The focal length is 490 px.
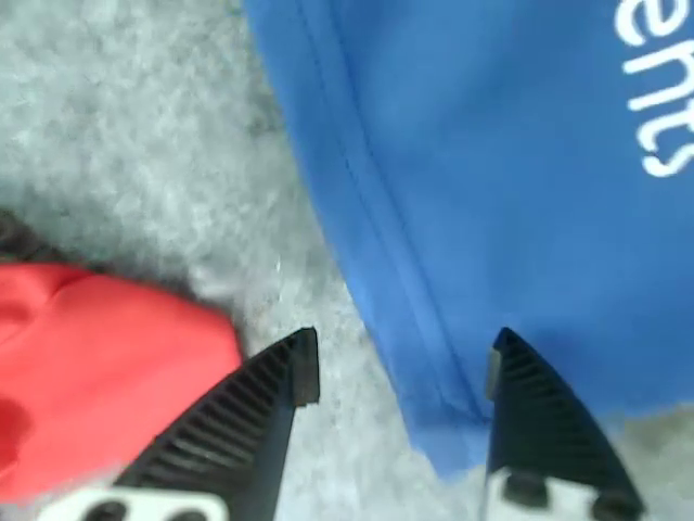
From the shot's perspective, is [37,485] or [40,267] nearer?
[40,267]

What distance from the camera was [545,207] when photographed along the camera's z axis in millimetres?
125

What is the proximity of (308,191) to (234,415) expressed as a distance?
58 mm

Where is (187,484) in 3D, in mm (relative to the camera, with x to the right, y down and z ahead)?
(-26, 37, 81)

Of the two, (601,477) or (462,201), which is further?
(462,201)

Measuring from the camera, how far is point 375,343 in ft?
0.47

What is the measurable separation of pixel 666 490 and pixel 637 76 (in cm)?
15.2

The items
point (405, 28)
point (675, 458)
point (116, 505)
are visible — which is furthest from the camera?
point (675, 458)

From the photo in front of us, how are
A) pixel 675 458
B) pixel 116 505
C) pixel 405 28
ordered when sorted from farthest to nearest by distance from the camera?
pixel 675 458 > pixel 405 28 > pixel 116 505

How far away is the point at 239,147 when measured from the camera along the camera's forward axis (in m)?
0.12

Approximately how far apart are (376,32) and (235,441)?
3.59 inches

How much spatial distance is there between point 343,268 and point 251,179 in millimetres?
34

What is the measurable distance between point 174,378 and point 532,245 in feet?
0.33

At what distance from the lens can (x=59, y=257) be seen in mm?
131

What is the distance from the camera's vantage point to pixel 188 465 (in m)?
0.09

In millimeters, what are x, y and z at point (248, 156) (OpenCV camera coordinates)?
(-24, -26, 122)

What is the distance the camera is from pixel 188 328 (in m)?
0.13

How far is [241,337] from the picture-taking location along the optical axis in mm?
144

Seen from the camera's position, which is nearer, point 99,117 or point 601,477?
point 601,477

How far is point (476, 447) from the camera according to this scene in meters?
0.15

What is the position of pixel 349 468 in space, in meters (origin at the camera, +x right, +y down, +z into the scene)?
(0.002, 0.070, 0.167)

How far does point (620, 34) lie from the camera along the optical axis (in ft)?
0.35

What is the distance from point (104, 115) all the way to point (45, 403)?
7.6 cm
